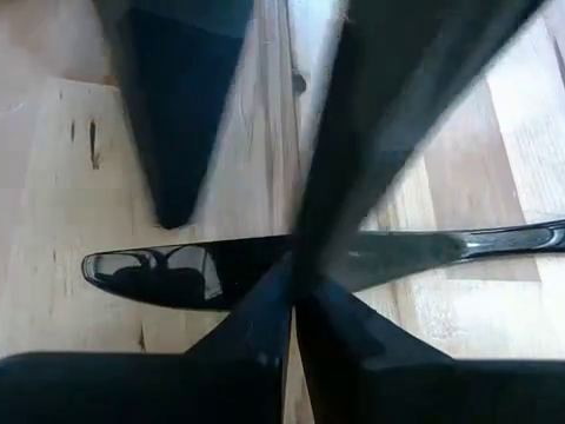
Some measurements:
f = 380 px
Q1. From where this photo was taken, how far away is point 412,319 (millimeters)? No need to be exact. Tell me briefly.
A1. It's roughly 125 millimeters from the lens.

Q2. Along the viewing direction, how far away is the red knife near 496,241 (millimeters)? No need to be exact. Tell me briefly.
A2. I don't see a red knife.

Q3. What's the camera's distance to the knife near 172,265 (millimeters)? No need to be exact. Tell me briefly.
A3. About 113 millimeters.

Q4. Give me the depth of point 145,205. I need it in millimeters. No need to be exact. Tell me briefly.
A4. 120 millimeters, roughly.

